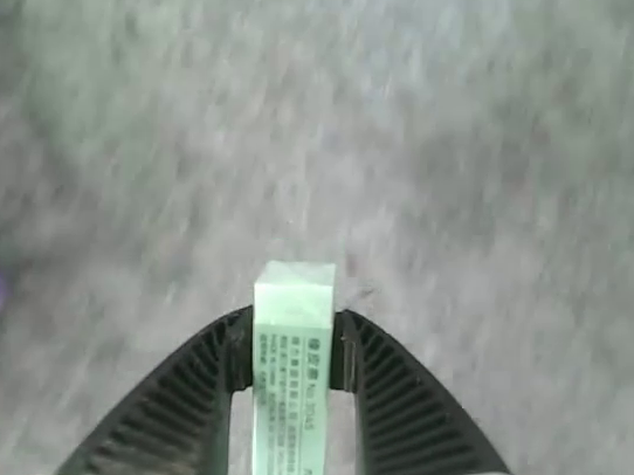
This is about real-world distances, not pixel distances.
Report the point-to-point distance between the point at (618, 41) and the point at (579, 214). about 6.2 cm
What's the z-distance of the point at (238, 1) from the camera? about 17.7 cm
Give a pixel on the printed label, and its distance along the optical axis in centimetres. (289, 428), 12.8 cm
